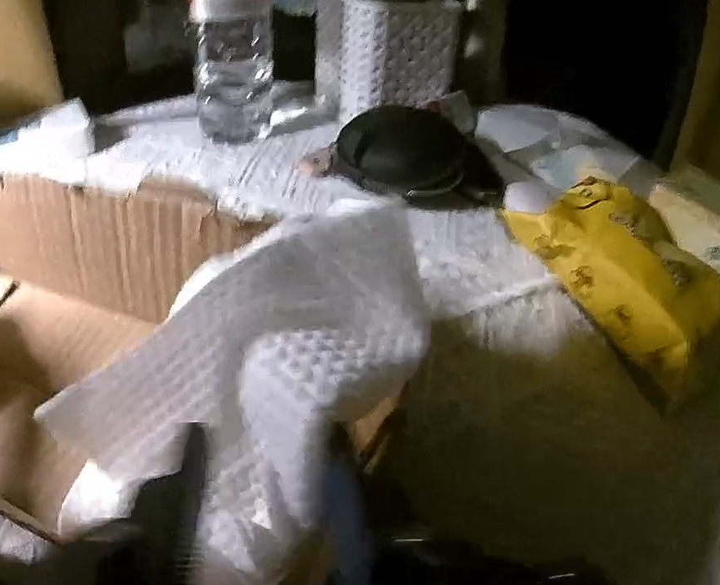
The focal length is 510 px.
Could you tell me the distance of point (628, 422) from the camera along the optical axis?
22.1cm

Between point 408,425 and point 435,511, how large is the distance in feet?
0.131

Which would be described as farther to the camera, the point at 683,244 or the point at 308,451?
the point at 683,244

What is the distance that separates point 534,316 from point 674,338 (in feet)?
0.264

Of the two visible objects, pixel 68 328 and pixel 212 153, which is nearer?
pixel 68 328

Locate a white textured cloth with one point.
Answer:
(298,323)

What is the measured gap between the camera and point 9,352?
0.649ft

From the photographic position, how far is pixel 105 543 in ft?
0.221

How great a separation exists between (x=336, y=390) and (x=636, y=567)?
0.160 metres

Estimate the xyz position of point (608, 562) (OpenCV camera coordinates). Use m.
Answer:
(0.106, 0.105, 0.168)

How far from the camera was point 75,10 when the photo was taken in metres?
0.351

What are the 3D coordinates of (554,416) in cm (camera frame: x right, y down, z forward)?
(9.2, 5.6, 22.0)

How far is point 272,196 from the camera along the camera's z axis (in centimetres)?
32.5

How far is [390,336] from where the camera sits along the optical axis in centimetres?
14.8

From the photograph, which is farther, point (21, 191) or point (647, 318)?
point (647, 318)

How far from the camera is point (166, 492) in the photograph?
0.086m

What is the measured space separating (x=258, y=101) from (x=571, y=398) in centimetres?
30.1

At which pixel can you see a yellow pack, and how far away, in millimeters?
(628, 266), 230 millimeters

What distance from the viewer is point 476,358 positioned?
0.240 meters
